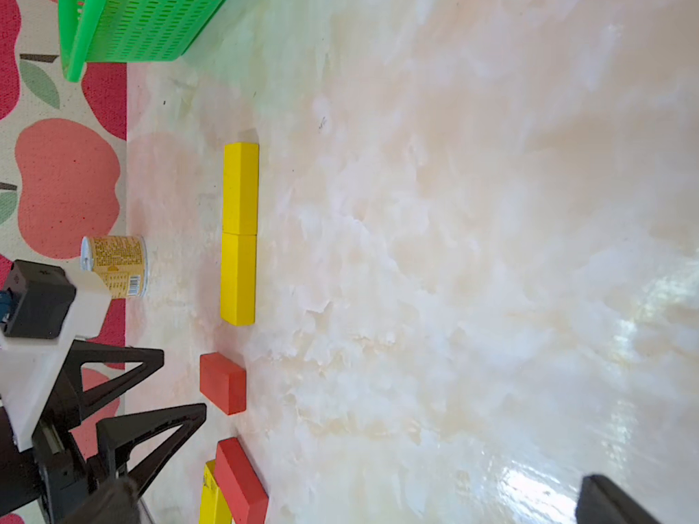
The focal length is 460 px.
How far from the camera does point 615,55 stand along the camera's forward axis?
137 mm

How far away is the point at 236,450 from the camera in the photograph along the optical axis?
0.355 m

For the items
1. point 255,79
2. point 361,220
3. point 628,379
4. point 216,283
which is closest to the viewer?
point 628,379

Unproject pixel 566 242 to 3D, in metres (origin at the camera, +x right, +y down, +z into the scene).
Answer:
(0.071, -0.006, 0.150)

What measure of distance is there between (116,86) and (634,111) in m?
0.762

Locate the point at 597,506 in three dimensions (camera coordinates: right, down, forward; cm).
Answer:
(4.8, 4.4, 9.0)

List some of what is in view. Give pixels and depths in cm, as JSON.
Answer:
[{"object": "small tin can", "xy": [115, 265], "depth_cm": 55.6}]

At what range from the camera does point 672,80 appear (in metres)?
0.125

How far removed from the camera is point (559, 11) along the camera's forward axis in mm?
150

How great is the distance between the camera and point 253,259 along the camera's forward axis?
331 mm

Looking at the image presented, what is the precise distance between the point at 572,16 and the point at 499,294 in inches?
3.54

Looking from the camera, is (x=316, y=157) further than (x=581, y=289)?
Yes

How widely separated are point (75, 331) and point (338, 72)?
204 mm

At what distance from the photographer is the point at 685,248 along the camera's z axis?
12.5 cm

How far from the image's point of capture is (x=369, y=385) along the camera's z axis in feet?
0.761

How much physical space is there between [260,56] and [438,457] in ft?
0.870

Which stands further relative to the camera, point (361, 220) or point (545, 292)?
point (361, 220)

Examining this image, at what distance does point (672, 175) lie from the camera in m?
0.127
